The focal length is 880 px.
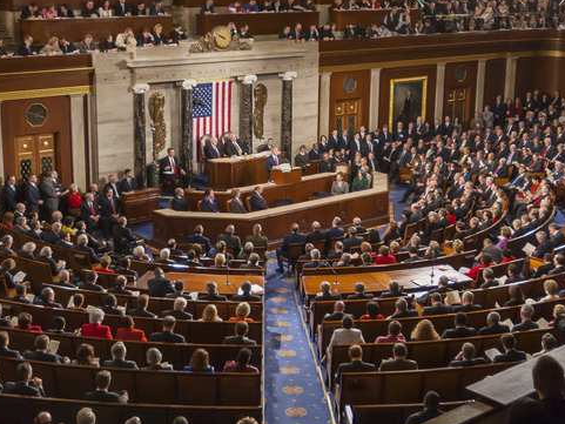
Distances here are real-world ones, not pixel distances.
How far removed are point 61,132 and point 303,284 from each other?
8.95 meters

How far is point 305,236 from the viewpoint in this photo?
53.1 ft

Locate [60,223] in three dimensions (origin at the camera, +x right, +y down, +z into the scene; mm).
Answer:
(-4072, 216, 16277)

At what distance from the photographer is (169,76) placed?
68.7 ft

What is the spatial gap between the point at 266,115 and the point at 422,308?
12696mm

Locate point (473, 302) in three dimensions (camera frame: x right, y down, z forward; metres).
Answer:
(2.59, 1.22, 11.81)

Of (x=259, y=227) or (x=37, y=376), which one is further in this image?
(x=259, y=227)

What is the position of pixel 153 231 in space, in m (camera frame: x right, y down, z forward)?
(-2.72, 0.42, 18.63)

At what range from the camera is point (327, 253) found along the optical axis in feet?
53.7

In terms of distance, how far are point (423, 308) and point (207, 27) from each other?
44.3 ft

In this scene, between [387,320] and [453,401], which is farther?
[387,320]

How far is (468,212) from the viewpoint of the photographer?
58.6ft

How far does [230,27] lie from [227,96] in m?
1.76

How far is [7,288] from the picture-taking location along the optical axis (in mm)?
12816

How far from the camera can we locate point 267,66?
22753 mm

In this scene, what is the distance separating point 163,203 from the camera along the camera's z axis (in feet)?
67.2

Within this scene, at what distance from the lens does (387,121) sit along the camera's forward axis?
26405 mm

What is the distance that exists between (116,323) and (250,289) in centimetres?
229

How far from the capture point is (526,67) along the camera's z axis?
2930cm

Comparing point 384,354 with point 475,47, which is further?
point 475,47

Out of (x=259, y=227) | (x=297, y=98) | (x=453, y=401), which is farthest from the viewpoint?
(x=297, y=98)

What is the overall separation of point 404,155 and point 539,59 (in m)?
8.44

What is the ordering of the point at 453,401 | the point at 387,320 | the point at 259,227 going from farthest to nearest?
the point at 259,227, the point at 387,320, the point at 453,401
